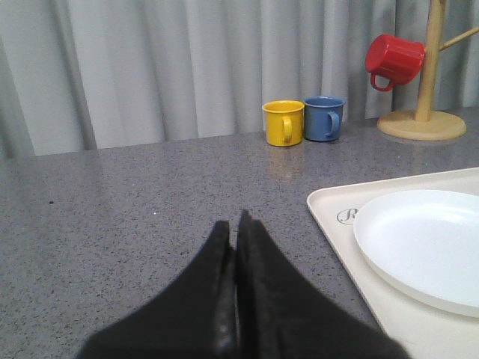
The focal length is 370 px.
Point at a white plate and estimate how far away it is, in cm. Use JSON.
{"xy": [416, 235], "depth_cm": 39.5}
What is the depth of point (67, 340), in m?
0.305
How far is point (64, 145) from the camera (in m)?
0.716
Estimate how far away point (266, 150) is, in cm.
66.4
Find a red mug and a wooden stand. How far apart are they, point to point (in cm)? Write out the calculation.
Red mug: pixel (394, 59), depth ~ 61.4 cm
Wooden stand: pixel (424, 123), depth ~ 69.4 cm
Gap across the image ~ 13.3 cm
Depth gap = 69.4 - 61.4 = 8.0 cm
Total distance = sqrt(gap across the image**2 + depth gap**2) = sqrt(13.3**2 + 8.0**2) = 15.5 cm
